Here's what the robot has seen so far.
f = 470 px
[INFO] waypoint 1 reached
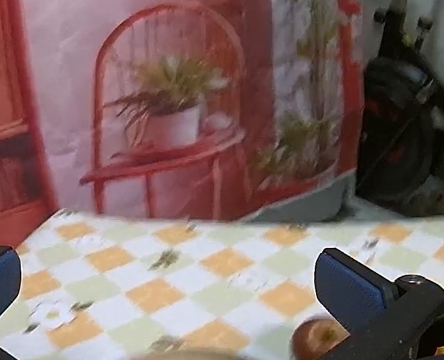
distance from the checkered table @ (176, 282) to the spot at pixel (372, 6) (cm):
126.3
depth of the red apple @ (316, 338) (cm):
39.8
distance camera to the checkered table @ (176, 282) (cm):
57.3
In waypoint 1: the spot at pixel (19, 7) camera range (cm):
77.4
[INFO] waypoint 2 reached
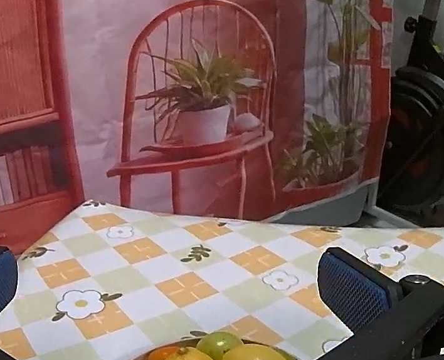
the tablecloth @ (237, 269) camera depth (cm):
58.6
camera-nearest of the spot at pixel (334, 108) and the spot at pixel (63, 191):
spot at pixel (63, 191)
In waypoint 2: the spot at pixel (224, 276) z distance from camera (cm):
57.1
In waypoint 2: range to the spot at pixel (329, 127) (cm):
133.7
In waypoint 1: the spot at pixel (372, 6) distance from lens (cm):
145.3
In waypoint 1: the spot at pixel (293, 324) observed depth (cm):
49.4
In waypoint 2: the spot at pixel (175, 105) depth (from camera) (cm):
101.9
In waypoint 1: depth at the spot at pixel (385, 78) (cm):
147.8
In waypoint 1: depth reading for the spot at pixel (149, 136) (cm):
104.8
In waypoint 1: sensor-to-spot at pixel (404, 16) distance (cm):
138.4
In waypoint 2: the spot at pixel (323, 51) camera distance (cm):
123.8
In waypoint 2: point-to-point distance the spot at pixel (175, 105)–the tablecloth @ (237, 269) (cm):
52.7
